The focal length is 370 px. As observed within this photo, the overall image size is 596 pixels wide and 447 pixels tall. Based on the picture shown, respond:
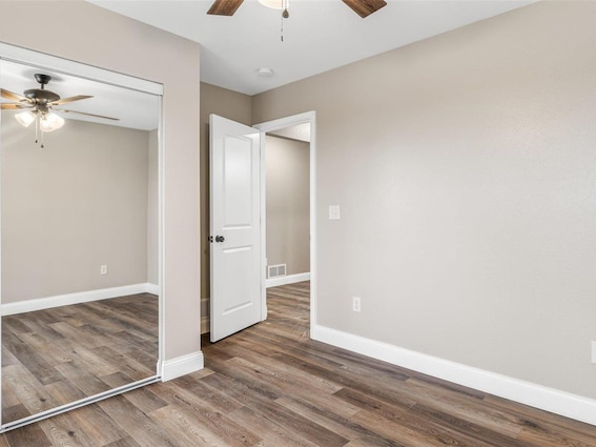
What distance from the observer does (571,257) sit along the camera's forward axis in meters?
2.25

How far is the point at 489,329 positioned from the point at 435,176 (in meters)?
1.14

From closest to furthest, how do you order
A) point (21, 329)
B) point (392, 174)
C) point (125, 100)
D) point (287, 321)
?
point (21, 329), point (125, 100), point (392, 174), point (287, 321)

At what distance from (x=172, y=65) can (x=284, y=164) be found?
3587 millimetres

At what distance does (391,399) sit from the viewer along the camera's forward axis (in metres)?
2.45

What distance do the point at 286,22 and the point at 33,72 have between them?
63.0 inches

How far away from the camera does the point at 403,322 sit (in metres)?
2.99

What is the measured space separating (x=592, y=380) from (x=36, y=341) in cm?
330

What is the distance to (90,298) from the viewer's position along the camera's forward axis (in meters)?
2.49

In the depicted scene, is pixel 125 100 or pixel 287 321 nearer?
pixel 125 100

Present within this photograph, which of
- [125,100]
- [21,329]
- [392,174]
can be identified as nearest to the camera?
[21,329]

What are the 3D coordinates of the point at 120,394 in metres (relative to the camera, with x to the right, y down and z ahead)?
(-1.17, 1.13, 2.46)

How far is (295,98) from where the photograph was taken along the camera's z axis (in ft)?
12.3

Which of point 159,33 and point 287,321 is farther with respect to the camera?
point 287,321

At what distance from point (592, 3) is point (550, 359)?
2.11m

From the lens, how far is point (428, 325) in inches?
112

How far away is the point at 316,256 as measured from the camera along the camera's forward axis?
3553 millimetres

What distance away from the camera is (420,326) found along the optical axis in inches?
114

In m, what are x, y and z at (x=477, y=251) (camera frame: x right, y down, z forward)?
(1.25, 0.20, 2.61)

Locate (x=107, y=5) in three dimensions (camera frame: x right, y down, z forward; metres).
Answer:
(-1.21, -1.38, 2.35)

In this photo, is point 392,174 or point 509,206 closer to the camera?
point 509,206

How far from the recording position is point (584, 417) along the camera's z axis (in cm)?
219

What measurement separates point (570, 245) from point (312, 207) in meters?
2.03
